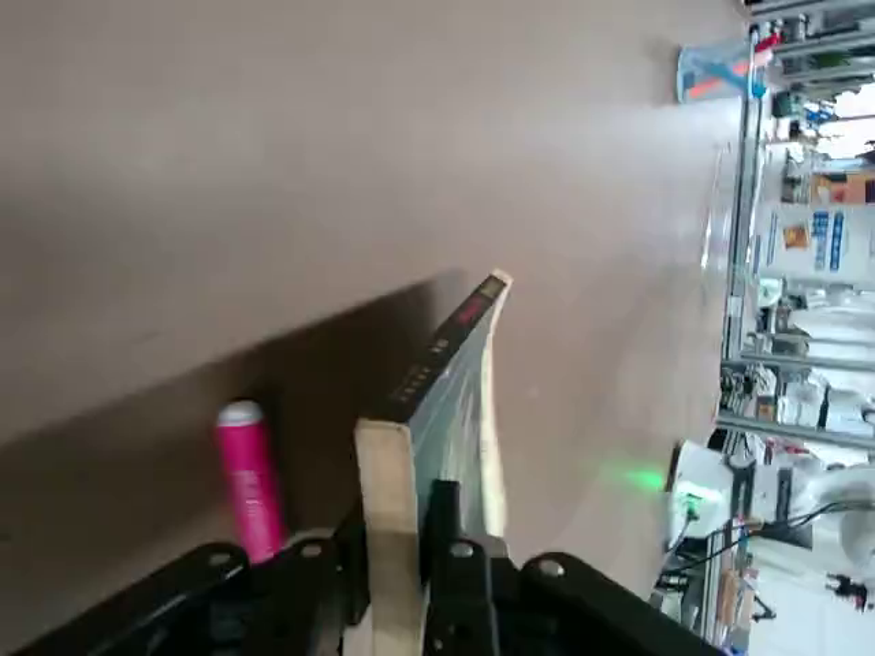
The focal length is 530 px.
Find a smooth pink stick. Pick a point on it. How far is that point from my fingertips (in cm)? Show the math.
Where the fingertips would meet: at (411, 507), depth ≈ 15.6 cm
Smooth pink stick: at (252, 480), depth ≈ 20.8 cm
Ahead = object depth − fingertip depth = 20.8 − 15.6 = 5.2 cm
Right of the fingertips ≈ -6.5 cm
Down from the fingertips ≈ 0.6 cm
Distance = √(ahead² + right² + down²) = √(5.2² + (-6.5)² + 0.6²) = 8.3 cm
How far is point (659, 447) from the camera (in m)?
0.969
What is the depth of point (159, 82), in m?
0.174
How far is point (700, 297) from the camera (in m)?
1.199
